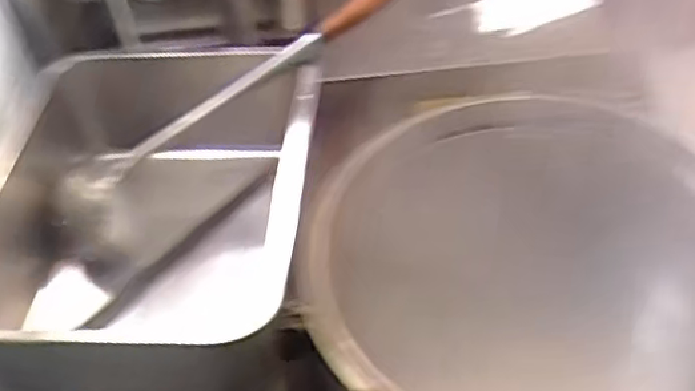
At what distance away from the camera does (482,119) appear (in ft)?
3.44

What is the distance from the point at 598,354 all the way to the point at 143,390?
1.869 feet

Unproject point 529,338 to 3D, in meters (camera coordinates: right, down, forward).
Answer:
(0.236, 0.186, 1.020)

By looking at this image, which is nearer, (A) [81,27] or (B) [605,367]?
(B) [605,367]

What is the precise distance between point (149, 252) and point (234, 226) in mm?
130

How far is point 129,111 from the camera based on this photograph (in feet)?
3.41

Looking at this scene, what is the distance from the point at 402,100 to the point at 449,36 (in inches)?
4.34

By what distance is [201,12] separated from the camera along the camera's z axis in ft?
3.73

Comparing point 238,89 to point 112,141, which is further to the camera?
point 112,141

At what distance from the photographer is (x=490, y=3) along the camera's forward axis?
1196 mm

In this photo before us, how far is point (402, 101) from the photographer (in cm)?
111.5

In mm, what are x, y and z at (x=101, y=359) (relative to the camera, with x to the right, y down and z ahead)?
(-224, 150, 713)

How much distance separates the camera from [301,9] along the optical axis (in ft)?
3.96

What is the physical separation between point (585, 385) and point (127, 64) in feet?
2.30

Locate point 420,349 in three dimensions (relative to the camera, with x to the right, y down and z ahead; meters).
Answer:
(0.094, 0.199, 1.015)

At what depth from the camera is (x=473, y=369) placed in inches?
39.43

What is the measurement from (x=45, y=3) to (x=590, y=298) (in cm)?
80.1

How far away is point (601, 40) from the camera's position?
111.1cm

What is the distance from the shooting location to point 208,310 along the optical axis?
119.4cm

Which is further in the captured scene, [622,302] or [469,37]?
[469,37]

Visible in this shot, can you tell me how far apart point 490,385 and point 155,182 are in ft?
1.72
